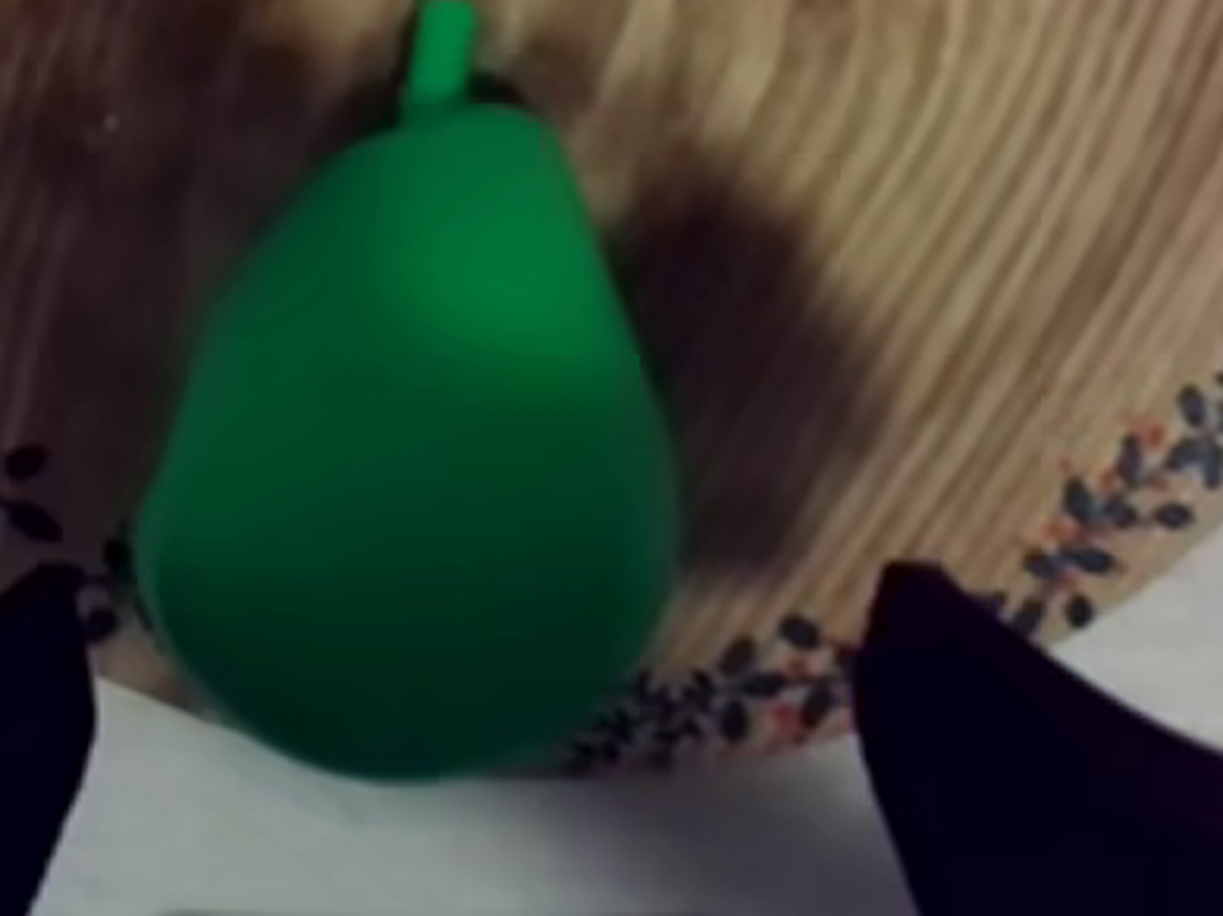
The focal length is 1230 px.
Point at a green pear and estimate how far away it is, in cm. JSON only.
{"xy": [406, 475], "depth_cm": 12.0}
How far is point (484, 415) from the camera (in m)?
0.12
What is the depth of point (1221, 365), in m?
0.17
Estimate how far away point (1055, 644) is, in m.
0.18
